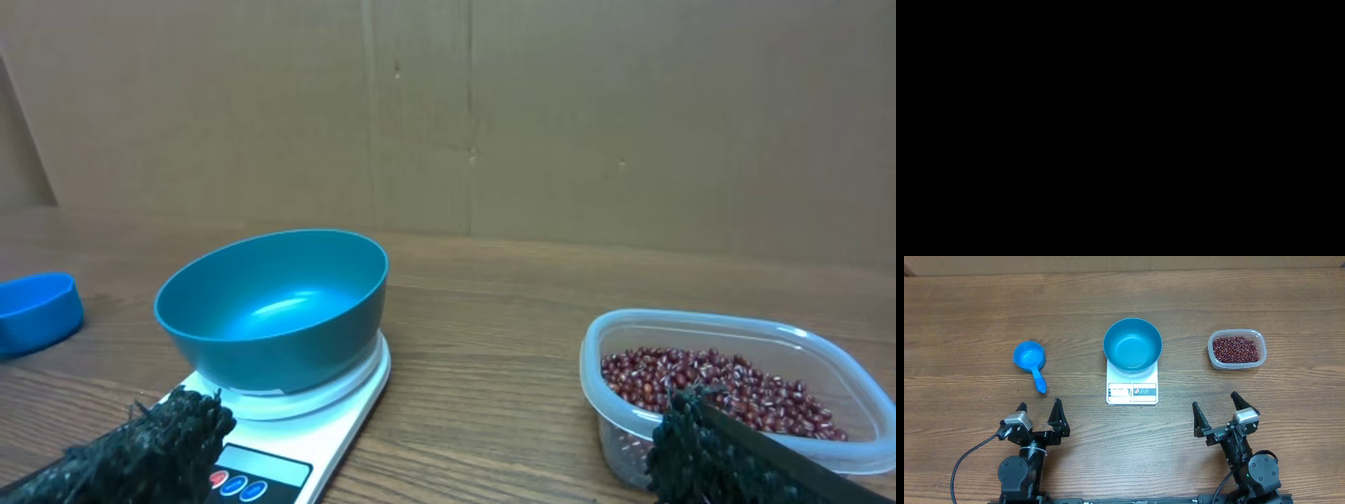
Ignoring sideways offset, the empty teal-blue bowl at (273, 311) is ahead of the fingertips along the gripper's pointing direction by 27.4 centimetres.
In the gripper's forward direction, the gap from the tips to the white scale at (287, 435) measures 15.2 centimetres.
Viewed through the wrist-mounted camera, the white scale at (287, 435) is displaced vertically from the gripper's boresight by 16.8 centimetres down.
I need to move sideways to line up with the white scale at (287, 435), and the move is 10.6 centimetres to the left.
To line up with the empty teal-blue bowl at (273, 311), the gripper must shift left.
